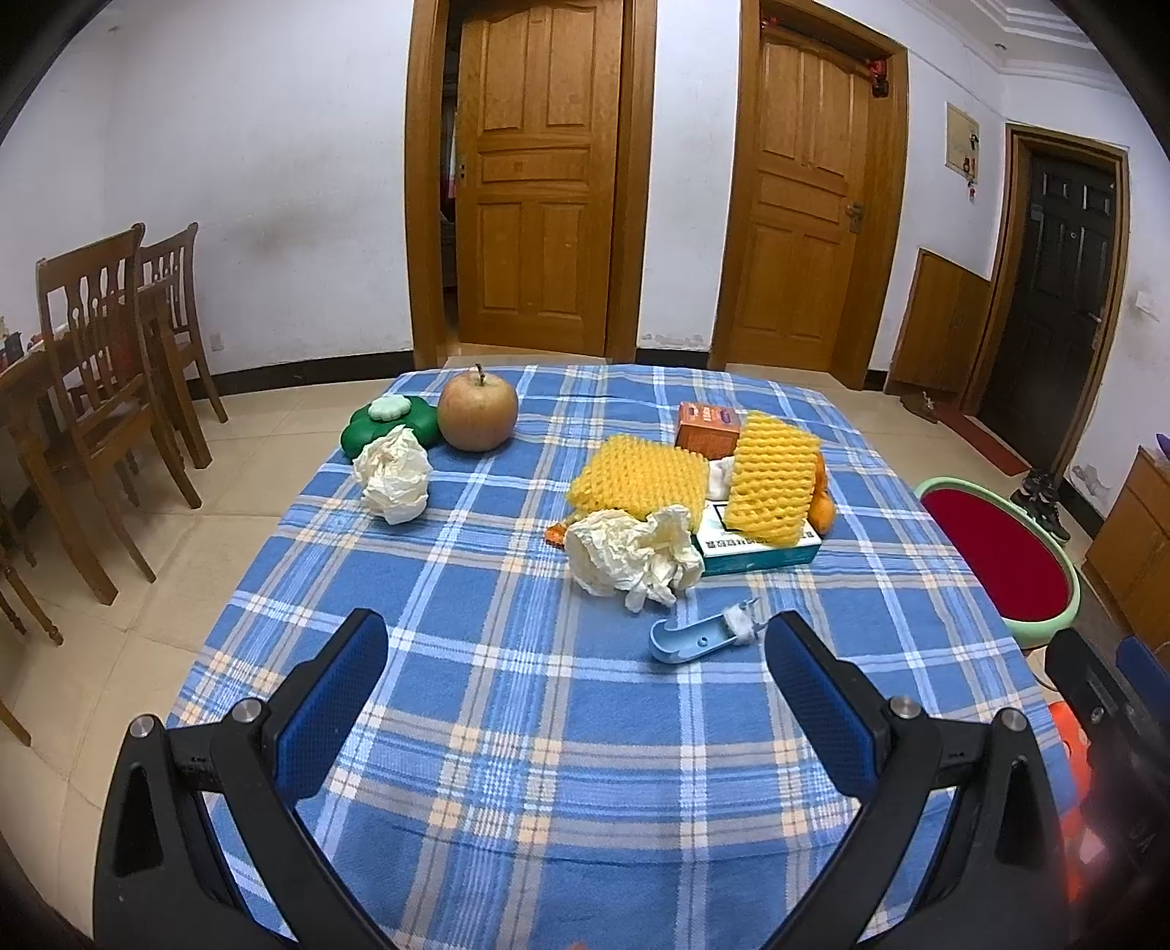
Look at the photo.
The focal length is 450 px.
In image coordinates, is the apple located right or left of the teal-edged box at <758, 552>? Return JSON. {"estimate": "left"}
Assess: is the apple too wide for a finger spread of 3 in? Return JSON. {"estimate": false}
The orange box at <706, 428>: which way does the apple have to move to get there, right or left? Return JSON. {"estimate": "right"}
